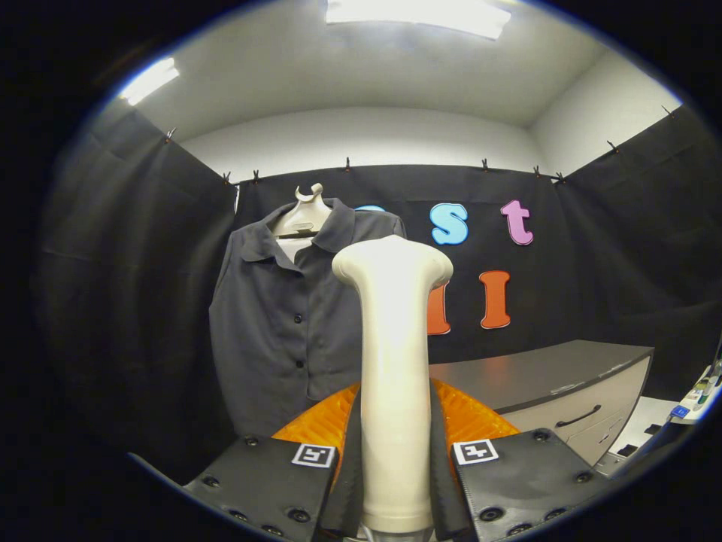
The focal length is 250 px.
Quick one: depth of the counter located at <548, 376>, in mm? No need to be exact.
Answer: 347 mm
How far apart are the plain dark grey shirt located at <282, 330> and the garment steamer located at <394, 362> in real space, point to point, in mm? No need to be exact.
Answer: 392 mm
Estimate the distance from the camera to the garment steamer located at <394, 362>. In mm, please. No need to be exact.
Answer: 110 mm
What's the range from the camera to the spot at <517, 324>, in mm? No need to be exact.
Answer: 1026 mm
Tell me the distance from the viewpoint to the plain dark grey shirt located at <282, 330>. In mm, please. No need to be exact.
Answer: 453 mm
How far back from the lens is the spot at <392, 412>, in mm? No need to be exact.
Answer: 91 mm
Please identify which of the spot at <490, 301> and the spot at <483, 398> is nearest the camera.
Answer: the spot at <483, 398>
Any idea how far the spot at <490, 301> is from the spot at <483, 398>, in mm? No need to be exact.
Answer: 857 mm
